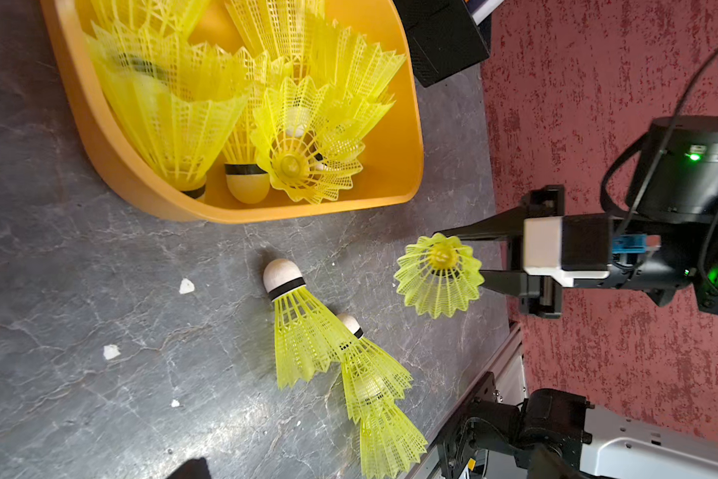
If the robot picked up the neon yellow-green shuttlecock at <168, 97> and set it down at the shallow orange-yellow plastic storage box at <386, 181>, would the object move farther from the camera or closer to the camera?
farther
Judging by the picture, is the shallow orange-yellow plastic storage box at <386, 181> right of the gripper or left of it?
right
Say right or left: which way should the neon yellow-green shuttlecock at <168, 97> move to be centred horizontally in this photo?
right
